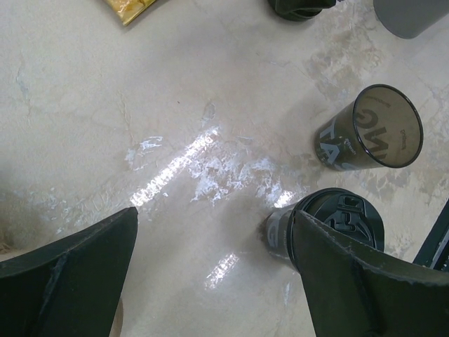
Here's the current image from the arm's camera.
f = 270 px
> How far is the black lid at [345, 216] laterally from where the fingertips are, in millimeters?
right 106 millimeters
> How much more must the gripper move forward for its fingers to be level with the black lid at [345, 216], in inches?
approx. 1.7 inches
